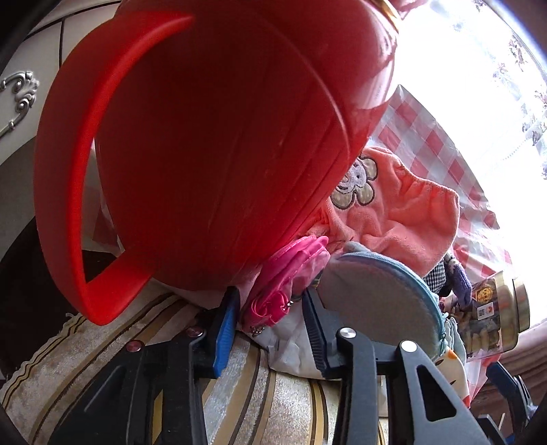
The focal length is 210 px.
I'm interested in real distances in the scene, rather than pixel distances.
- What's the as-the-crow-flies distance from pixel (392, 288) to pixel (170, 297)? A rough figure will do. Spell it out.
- one hundred fifty-two millimetres
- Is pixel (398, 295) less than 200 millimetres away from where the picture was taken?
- yes
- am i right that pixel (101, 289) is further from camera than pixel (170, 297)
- no
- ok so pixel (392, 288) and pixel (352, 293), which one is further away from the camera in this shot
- pixel (352, 293)
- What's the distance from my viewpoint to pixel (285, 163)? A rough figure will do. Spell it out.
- fifty-one millimetres
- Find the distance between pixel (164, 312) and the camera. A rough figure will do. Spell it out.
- one hundred twenty-two millimetres
